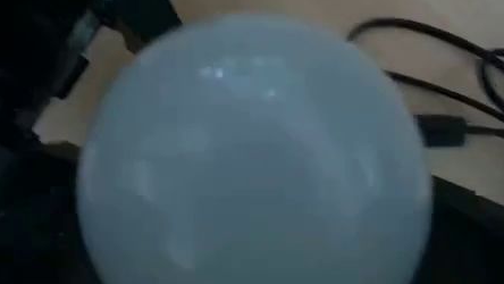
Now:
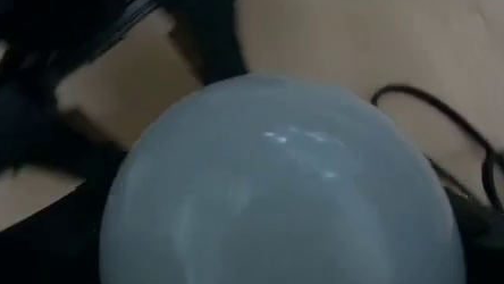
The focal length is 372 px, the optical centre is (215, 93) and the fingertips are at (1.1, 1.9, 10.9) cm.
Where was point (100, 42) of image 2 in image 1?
[62, 71]
